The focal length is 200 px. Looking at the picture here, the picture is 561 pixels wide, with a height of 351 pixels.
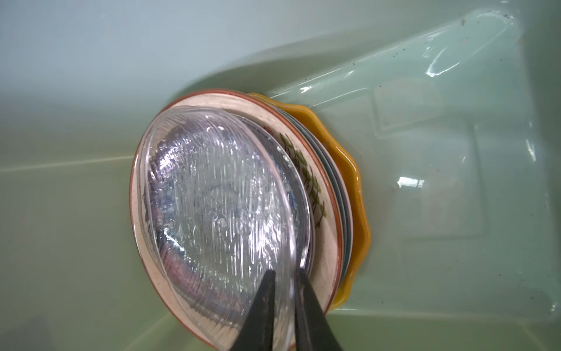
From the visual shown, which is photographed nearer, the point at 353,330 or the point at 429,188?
the point at 429,188

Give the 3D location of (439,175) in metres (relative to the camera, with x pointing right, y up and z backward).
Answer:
(0.116, -0.006, -0.145)

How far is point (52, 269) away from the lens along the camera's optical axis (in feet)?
0.448

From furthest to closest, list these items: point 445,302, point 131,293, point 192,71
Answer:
point 131,293
point 445,302
point 192,71

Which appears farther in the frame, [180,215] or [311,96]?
[311,96]

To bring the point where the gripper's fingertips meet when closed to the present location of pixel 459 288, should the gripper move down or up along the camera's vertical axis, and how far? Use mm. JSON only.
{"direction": "down", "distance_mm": 36}

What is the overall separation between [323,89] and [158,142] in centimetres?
13.4

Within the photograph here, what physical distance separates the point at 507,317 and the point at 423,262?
6.0 centimetres

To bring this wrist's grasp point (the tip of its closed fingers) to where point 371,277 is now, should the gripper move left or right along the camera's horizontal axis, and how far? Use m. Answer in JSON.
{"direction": "right", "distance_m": 0.078}

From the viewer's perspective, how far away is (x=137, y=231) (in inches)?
6.12

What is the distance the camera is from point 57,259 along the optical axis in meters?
0.140

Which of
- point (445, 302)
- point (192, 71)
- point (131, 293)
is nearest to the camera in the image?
point (192, 71)

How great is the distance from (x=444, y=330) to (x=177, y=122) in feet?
0.787

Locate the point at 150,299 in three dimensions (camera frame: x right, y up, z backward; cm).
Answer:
(-12.7, -11.8, -18.7)

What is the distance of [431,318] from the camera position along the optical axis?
15.6cm

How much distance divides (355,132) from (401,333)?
154 millimetres

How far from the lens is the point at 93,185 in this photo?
16.3 centimetres

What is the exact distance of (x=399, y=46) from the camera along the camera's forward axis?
5.69 inches

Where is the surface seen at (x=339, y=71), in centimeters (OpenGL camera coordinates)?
(4.6, 7.3, -16.0)

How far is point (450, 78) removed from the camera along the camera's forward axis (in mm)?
137

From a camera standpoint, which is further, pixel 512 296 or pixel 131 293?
pixel 131 293

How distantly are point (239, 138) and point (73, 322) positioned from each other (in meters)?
0.176

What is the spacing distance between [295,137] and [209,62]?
72 mm

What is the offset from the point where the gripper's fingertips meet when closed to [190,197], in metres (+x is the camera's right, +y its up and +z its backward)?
(-0.065, 0.031, -0.044)

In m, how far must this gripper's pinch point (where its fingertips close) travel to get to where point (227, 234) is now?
0.050

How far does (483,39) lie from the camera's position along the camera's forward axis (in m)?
0.128

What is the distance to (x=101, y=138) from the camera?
0.162 metres
